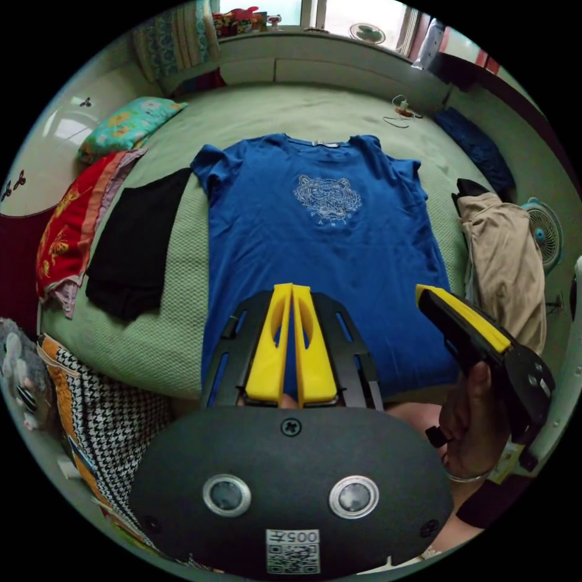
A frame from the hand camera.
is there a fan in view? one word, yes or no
yes
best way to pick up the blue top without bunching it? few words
pinch both shoulders, lift evenly
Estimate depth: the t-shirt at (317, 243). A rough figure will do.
0.33 m
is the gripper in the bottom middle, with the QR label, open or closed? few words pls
closed, or nearly so
